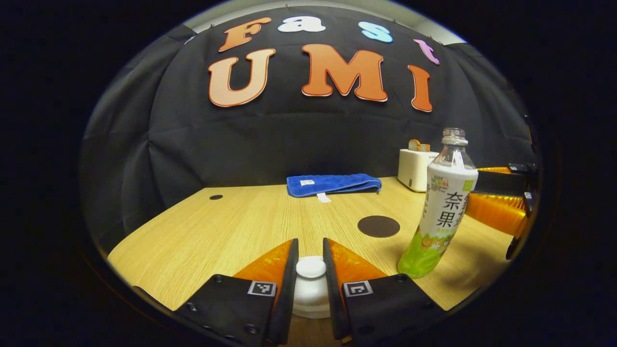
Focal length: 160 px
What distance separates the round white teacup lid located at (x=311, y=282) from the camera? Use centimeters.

The depth is 8.1 cm.

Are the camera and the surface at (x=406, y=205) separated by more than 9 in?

yes

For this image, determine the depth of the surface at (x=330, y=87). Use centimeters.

Around 51.3 cm.

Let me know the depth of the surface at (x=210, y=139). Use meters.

I'd estimate 0.563 m.

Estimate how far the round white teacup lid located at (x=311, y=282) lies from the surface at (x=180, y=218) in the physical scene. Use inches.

~18.3 in

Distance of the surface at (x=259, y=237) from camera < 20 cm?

no

